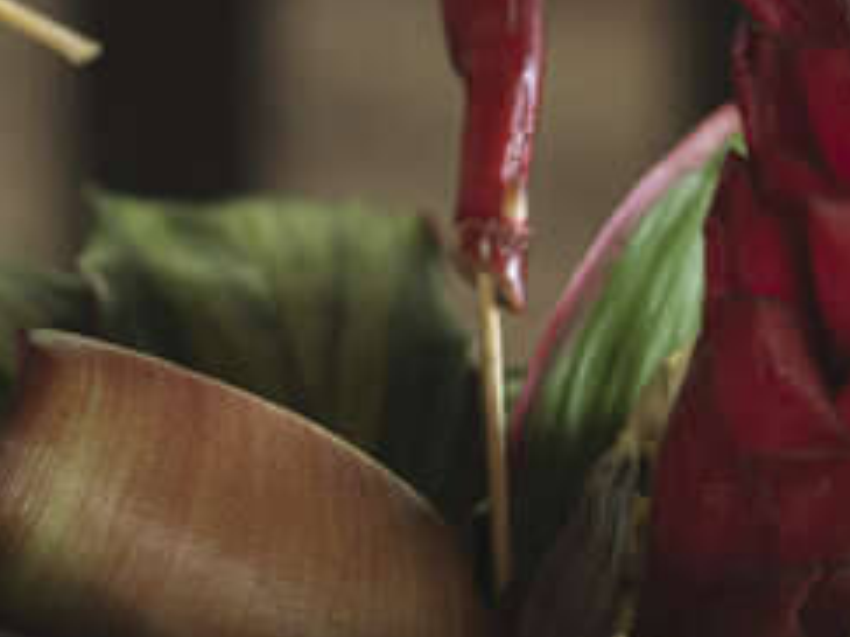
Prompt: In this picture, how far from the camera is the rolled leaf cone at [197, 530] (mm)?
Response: 565 millimetres

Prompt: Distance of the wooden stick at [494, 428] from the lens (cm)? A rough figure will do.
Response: 60 centimetres

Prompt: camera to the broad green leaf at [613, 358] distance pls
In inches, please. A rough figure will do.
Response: 26 inches

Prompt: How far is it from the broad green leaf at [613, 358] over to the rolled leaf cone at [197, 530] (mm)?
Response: 126 millimetres

